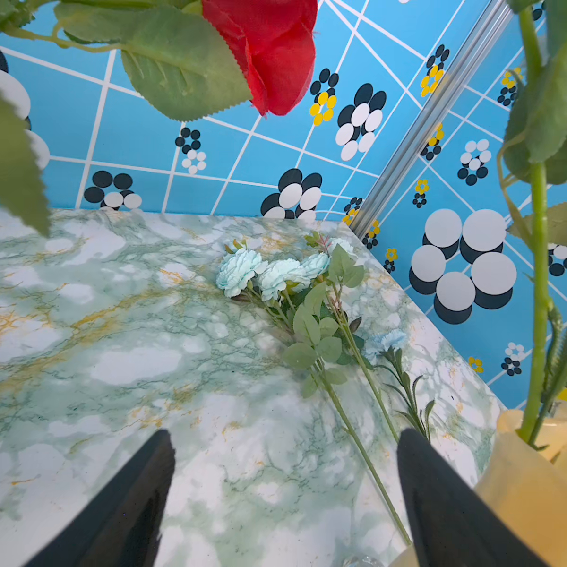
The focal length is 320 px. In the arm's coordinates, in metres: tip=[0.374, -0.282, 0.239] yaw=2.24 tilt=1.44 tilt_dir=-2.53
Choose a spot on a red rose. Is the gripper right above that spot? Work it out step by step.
Red rose: at (266, 28)
Spot straight below the gripper: below the picture
Error right in the picture ≈ -0.046 m
Error up in the picture ≈ 0.117 m
Picture right, in the arm's axes = (cos(yaw), sin(yaw)) = (cos(2.24), sin(2.24)) = (-0.620, 0.784)
Picture up, in the arm's axes = (-sin(yaw), cos(yaw)) = (-0.784, -0.620)
Move = error right × picture right + error up × picture up = -0.046 × (-0.620, 0.784) + 0.117 × (-0.784, -0.620) = (-0.063, -0.109) m
New position = tip + move = (0.374, -0.282) + (-0.063, -0.109) = (0.311, -0.391) m
Length of the move = √((-0.063)² + (-0.109)²) = 0.126 m
Lined up (within 0.02 m)? 0.126 ≥ 0.02, so no
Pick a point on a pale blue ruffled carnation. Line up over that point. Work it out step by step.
Pale blue ruffled carnation: at (285, 270)
Spot straight below the gripper: below the picture
Error right in the picture ≈ 0.078 m
Error up in the picture ≈ 0.320 m
Picture right, in the arm's axes = (cos(yaw), sin(yaw)) = (cos(2.24), sin(2.24)) = (-0.620, 0.784)
Picture up, in the arm's axes = (-sin(yaw), cos(yaw)) = (-0.784, -0.620)
Move = error right × picture right + error up × picture up = 0.078 × (-0.620, 0.784) + 0.320 × (-0.784, -0.620) = (-0.299, -0.137) m
New position = tip + move = (0.374, -0.282) + (-0.299, -0.137) = (0.075, -0.419) m
Length of the move = √((-0.299)² + (-0.137)²) = 0.329 m
Lined up already (within 0.02 m)? 0.329 ≥ 0.02, so no
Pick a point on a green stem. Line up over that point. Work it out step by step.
Green stem: at (329, 388)
Spot straight below the gripper: below the picture
Error right in the picture ≈ 0.162 m
Error up in the picture ≈ 0.197 m
Picture right, in the arm's axes = (cos(yaw), sin(yaw)) = (cos(2.24), sin(2.24)) = (-0.620, 0.784)
Picture up, in the arm's axes = (-sin(yaw), cos(yaw)) = (-0.784, -0.620)
Move = error right × picture right + error up × picture up = 0.162 × (-0.620, 0.784) + 0.197 × (-0.784, -0.620) = (-0.255, 0.005) m
New position = tip + move = (0.374, -0.282) + (-0.255, 0.005) = (0.119, -0.277) m
Length of the move = √((-0.255)² + 0.005²) = 0.255 m
Lined up already (within 0.02 m)? 0.255 ≥ 0.02, so no
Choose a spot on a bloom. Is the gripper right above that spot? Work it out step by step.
Bloom: at (241, 264)
Spot straight below the gripper: below the picture
Error right in the picture ≈ 0.015 m
Error up in the picture ≈ 0.307 m
Picture right, in the arm's axes = (cos(yaw), sin(yaw)) = (cos(2.24), sin(2.24)) = (-0.620, 0.784)
Picture up, in the arm's axes = (-sin(yaw), cos(yaw)) = (-0.784, -0.620)
Move = error right × picture right + error up × picture up = 0.015 × (-0.620, 0.784) + 0.307 × (-0.784, -0.620) = (-0.250, -0.179) m
New position = tip + move = (0.374, -0.282) + (-0.250, -0.179) = (0.124, -0.461) m
Length of the move = √((-0.250)² + (-0.179)²) = 0.307 m
Lined up (within 0.02 m)? 0.307 ≥ 0.02, so no
